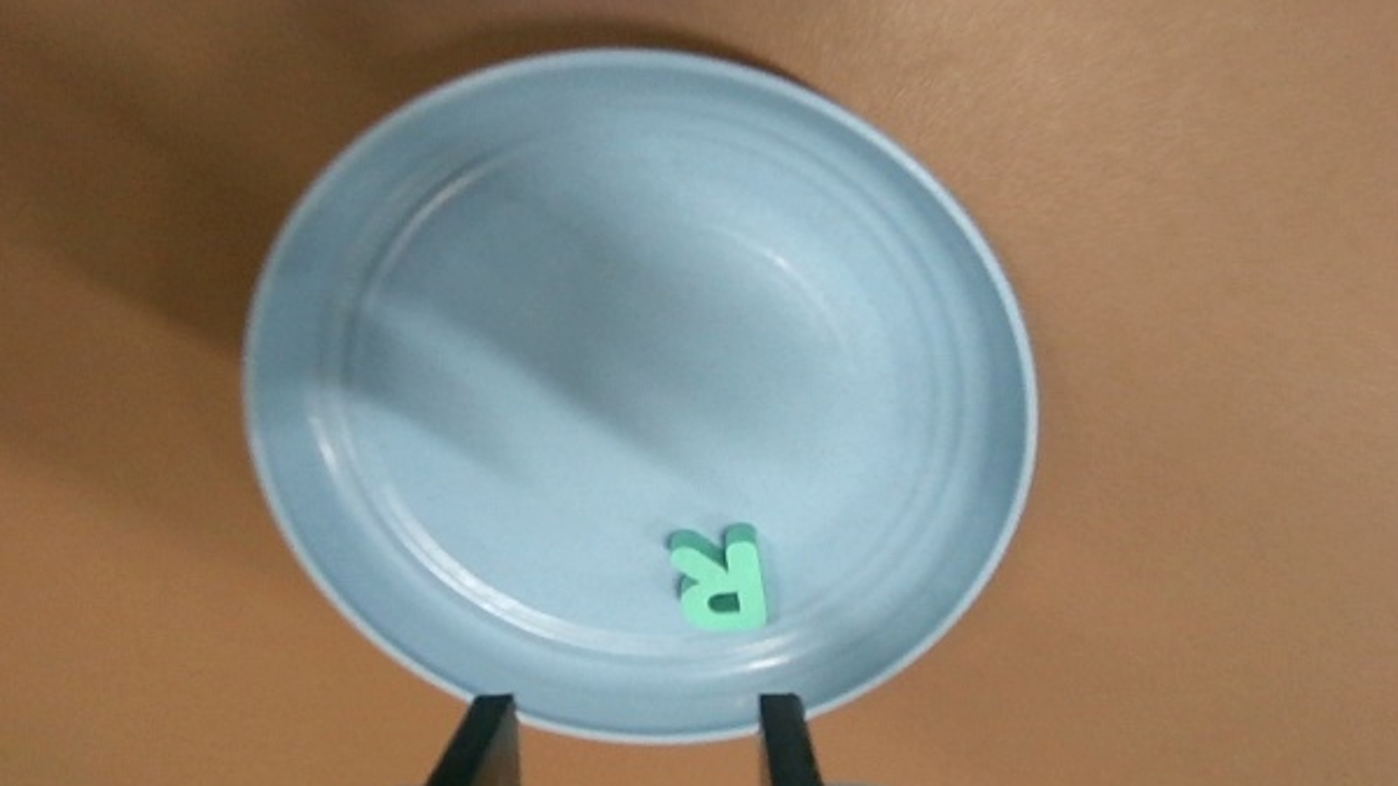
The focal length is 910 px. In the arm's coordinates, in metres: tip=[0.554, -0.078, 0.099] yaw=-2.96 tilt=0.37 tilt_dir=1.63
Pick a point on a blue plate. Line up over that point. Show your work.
Blue plate: at (640, 397)
Where the gripper would land: (667, 468)
Offset right in the picture ≈ -0.006 m
Offset up in the picture ≈ 0.021 m
Picture right, in the arm's axes = (cos(yaw), sin(yaw)) = (cos(-2.96), sin(-2.96)) = (-0.984, -0.181)
Picture up, in the arm's axes = (-sin(yaw), cos(yaw)) = (0.181, -0.984)
Move = offset right · picture right + offset up · picture up = -0.006 · (-0.984, -0.181) + 0.021 · (0.181, -0.984) = (0.010, -0.020) m
Goal = tip + move = (0.554, -0.078) + (0.010, -0.020) = (0.564, -0.098) m
Length of the move = √(0.010² + (-0.020)²) = 0.022 m
Already lined up (within 0.02 m)? 0.022 ≥ 0.02, so no
